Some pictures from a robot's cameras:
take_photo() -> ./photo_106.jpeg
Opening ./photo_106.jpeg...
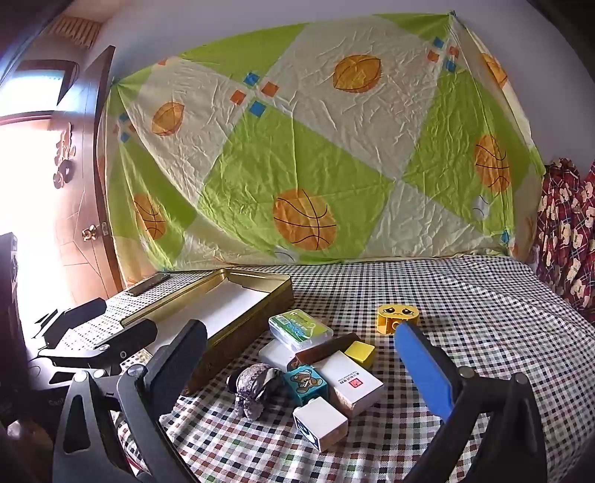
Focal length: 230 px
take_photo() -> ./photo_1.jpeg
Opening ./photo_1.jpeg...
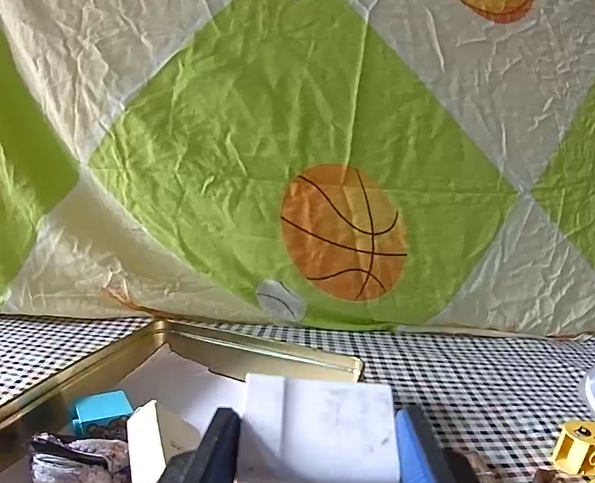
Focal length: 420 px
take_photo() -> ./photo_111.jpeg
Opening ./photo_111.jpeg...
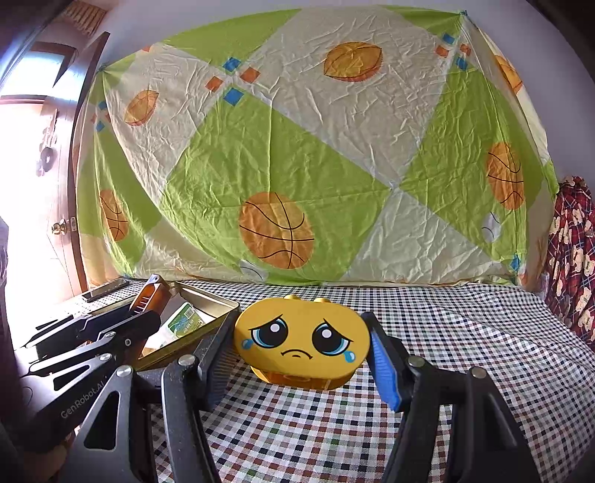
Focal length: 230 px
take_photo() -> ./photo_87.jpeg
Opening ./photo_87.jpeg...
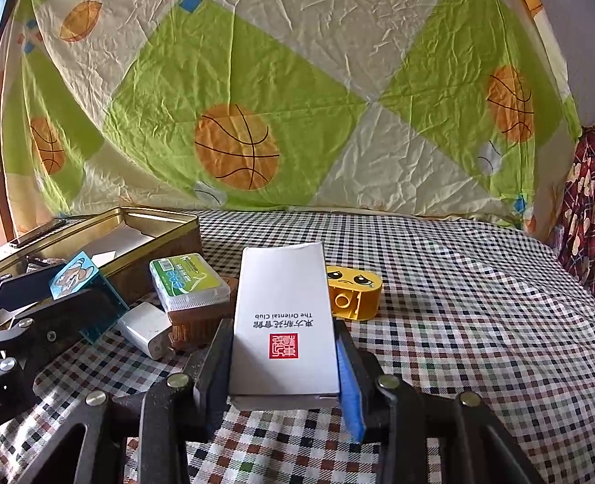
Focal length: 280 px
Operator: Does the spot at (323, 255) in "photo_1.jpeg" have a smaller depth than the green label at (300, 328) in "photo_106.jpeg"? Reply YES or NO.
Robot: NO.
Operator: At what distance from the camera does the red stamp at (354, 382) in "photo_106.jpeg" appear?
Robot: 19.4cm.
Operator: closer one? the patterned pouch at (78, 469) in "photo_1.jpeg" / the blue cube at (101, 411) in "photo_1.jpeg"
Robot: The patterned pouch.
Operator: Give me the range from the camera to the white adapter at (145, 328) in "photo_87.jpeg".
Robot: 18.4cm.
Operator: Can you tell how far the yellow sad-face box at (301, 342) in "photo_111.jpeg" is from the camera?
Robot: 9.4cm.
